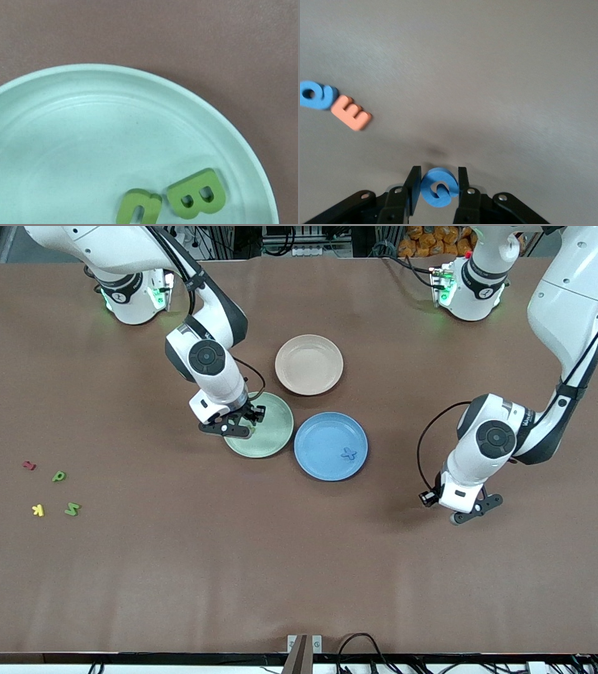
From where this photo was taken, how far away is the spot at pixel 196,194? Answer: about 7.0 inches
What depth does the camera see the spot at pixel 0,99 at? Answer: about 6.7 inches
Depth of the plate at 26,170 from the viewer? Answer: about 7.6 inches
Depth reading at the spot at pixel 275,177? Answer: about 7.3 inches
